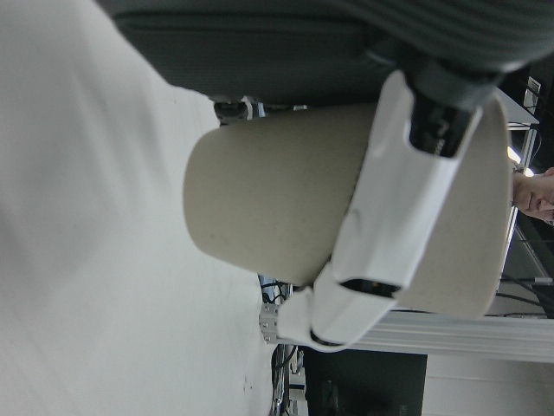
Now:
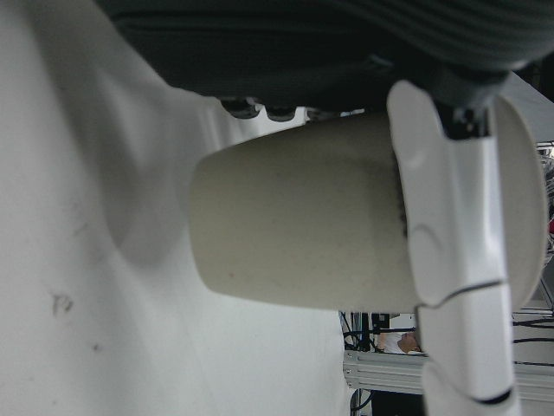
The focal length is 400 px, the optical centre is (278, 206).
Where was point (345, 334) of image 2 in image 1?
[264, 286]
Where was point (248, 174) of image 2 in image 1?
moved
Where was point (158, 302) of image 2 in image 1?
out of view
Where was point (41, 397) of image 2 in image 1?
out of view
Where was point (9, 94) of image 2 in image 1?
out of view
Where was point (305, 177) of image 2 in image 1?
moved
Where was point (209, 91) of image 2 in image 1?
on the gripper
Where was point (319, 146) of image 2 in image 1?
moved
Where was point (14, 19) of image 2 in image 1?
out of view
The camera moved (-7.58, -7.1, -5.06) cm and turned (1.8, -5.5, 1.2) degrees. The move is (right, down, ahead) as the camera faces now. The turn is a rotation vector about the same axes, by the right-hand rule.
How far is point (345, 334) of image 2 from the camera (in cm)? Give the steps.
In image 1: (264, 286)
Lens distortion: small
Corrected for the turn = (264, 286) rotated by (-1.8, 5.5, -1.2) degrees = (304, 299)
Parallax in x = 304 - 345 = -41 px
Pixels from centre = 304 - 278 = 26 px
Depth = (focal length × move right - pixels from centre × move ahead) / parallax = (400 × (-7.58) - 26 × (-5.06)) / (-41) = (-3032 - (-131.56)) / (-41) = -2900.44 / (-41) = 70.7 cm
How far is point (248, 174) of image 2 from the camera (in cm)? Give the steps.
In image 1: it moved, so can't triangulate
Estimated depth ≈ 11.8 cm
